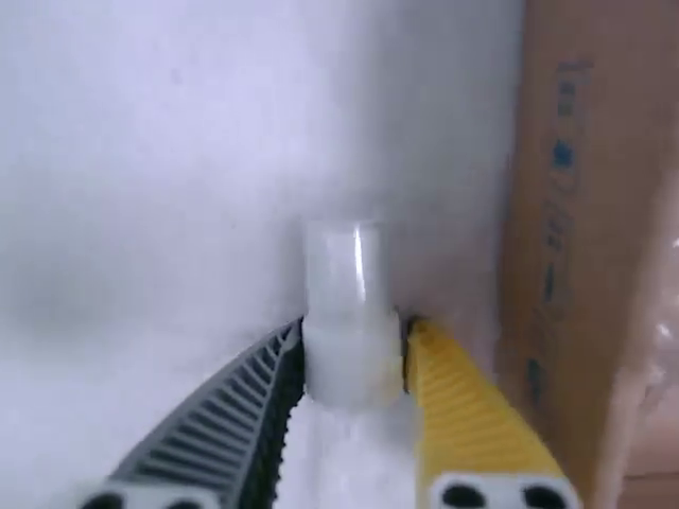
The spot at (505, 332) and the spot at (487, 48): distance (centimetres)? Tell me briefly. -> About 7.1 centimeters.
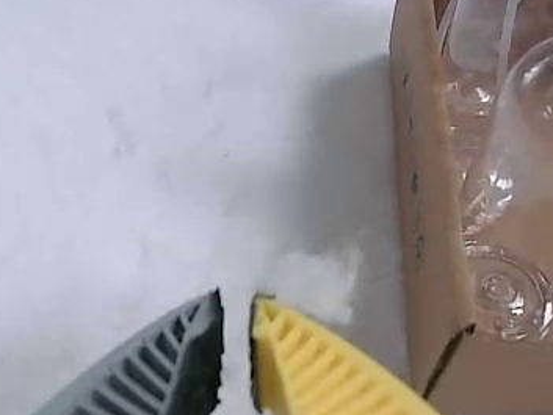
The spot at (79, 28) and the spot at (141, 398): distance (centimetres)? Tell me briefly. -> About 18.7 centimeters.
